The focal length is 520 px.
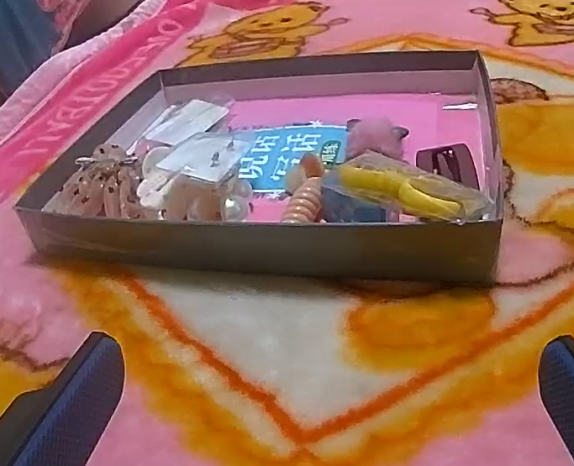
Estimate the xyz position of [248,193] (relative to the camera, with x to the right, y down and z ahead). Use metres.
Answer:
(-0.024, -0.024, 0.319)

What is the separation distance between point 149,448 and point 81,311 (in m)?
0.111

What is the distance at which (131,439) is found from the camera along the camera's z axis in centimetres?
20.4

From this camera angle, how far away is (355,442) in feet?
0.621

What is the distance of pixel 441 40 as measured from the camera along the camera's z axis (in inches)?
19.72

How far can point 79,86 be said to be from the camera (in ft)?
2.004

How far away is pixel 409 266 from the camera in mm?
249

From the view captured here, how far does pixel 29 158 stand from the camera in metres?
0.475

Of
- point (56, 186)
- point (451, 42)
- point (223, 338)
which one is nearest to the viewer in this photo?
point (223, 338)

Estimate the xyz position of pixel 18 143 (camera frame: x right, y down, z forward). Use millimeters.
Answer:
(-300, -93, 513)

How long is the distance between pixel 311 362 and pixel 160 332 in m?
0.082

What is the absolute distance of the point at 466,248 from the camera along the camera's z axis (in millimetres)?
233

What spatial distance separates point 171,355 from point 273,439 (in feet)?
0.240

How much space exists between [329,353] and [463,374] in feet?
0.199

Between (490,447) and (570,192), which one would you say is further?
(570,192)

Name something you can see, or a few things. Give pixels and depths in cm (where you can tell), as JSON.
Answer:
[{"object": "blue card", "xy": [283, 160]}, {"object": "pink bear-print blanket", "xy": [420, 361], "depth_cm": 21.4}, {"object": "shallow grey cardboard box", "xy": [252, 248], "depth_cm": 26.5}, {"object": "yellow packet", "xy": [412, 189], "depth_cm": 23.6}]

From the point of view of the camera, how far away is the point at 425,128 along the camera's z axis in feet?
1.203

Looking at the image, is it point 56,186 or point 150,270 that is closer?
point 150,270
